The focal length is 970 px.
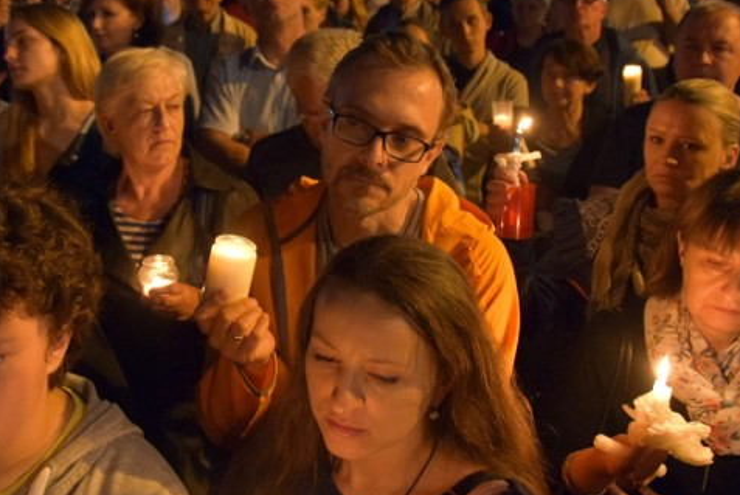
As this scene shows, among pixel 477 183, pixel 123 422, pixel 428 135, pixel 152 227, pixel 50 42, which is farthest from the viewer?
pixel 477 183

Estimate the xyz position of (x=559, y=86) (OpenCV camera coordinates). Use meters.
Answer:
(1.07, -0.92, 5.56)

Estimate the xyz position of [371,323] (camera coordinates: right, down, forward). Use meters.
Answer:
(0.00, 0.15, 1.92)

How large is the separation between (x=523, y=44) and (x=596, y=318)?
517cm

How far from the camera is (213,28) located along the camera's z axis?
7.02 metres

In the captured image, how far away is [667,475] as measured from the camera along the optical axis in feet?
9.15

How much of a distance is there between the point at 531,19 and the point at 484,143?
2.51m

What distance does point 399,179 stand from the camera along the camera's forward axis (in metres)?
2.57

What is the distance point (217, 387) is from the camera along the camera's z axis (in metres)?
2.41

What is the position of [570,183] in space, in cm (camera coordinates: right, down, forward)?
(103, -33, 514)

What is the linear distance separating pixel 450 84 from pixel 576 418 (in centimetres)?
99

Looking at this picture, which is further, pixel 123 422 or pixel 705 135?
pixel 705 135

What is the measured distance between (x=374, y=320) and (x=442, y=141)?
87cm

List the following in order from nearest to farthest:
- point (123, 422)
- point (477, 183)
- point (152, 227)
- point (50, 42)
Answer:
point (123, 422)
point (152, 227)
point (50, 42)
point (477, 183)

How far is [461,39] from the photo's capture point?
6154 millimetres

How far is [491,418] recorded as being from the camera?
1998 millimetres

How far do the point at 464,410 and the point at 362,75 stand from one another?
3.24 ft

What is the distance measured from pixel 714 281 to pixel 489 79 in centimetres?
341

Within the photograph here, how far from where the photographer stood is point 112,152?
3.57 m

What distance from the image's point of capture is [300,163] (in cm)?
404

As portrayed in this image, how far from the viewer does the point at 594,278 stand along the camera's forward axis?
3.31 m

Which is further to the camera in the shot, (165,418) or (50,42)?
(50,42)

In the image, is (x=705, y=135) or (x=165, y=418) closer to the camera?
(x=165, y=418)
